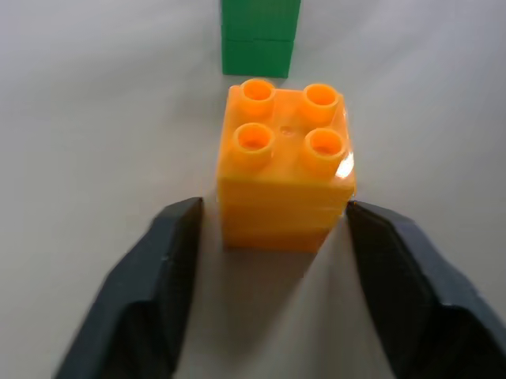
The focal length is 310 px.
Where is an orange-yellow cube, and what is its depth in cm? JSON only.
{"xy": [285, 166], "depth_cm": 7.5}
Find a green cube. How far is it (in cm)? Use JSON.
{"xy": [261, 35], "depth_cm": 12.7}
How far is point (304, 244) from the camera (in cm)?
9.2
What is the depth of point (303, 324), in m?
0.082
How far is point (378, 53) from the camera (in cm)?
15.0
